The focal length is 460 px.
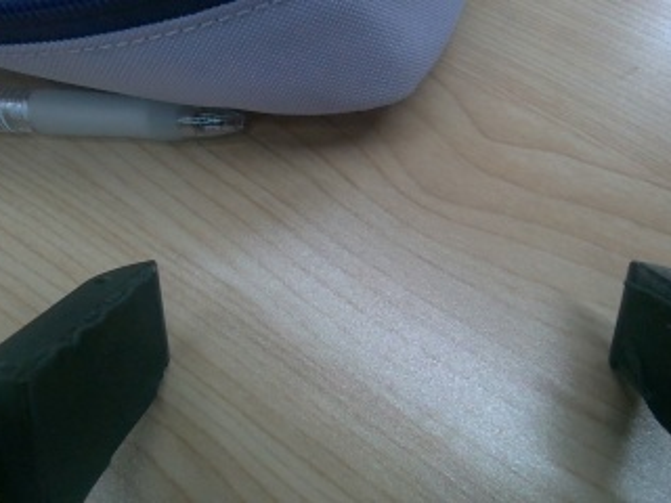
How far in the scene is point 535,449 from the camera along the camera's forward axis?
87 mm

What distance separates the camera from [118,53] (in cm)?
9.0

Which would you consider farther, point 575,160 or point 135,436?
point 575,160

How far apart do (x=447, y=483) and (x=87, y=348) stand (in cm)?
6.7

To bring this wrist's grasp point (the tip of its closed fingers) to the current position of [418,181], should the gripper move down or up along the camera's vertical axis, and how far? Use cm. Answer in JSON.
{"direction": "up", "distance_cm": 2.4}

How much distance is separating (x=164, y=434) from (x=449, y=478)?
0.185 feet

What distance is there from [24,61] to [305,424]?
9.4 centimetres

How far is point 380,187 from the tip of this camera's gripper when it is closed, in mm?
23

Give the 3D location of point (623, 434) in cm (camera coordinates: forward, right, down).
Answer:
(8.8, 5.7, 3.6)

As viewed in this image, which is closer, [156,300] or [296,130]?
[156,300]

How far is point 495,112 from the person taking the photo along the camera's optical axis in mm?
125

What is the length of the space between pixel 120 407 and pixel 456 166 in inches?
3.62

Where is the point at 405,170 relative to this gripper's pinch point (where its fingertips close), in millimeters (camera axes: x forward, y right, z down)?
(5, 6, -27)

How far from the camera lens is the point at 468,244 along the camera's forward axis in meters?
0.108

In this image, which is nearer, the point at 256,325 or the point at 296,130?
the point at 256,325

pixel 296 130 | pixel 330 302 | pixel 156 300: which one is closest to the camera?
pixel 156 300

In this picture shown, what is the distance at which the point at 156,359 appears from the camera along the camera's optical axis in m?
0.084

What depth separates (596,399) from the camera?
3.59 inches

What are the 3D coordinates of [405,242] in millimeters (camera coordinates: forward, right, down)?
(108, 17, -2)

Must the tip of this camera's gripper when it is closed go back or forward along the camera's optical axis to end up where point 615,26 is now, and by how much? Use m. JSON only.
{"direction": "forward", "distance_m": 0.028}

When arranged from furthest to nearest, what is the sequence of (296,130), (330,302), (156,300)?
(296,130) > (330,302) > (156,300)

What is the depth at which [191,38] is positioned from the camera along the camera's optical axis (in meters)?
0.087

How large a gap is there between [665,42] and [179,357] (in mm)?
164

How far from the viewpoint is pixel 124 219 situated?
0.114m

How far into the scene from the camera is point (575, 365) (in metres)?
0.094

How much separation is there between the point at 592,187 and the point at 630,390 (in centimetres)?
5.0

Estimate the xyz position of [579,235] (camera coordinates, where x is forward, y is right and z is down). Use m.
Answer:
(0.108, 0.059, -0.004)
